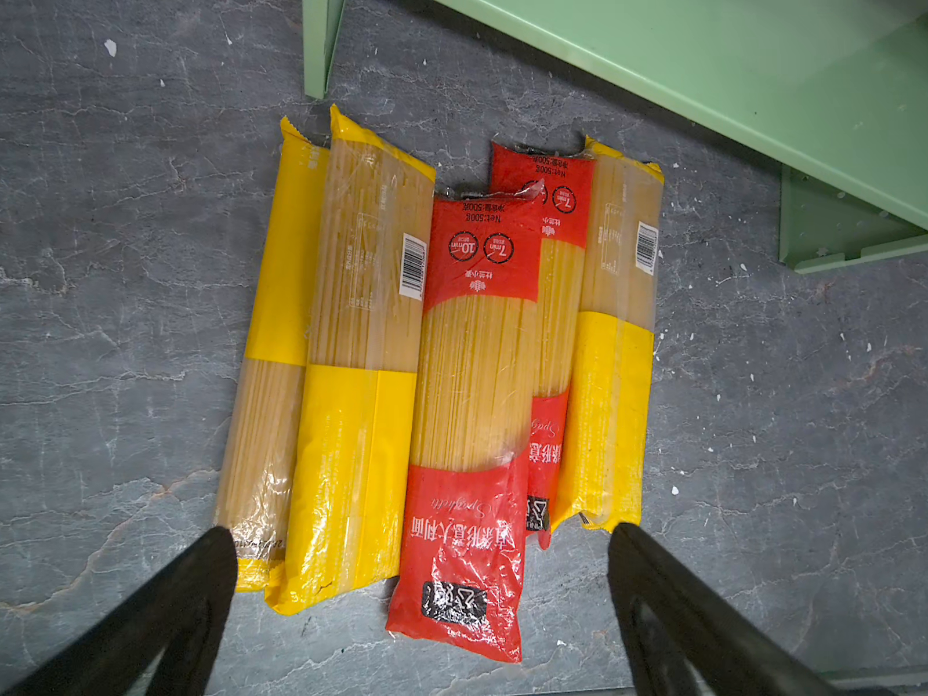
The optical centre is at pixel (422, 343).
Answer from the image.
Query: In the camera frame (x right, y down, z forward), what are the coordinates of the red pack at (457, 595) if the origin is placed at the point where the gripper's fingertips meet? Use cm.
Result: (2.1, 10.3, 14.8)
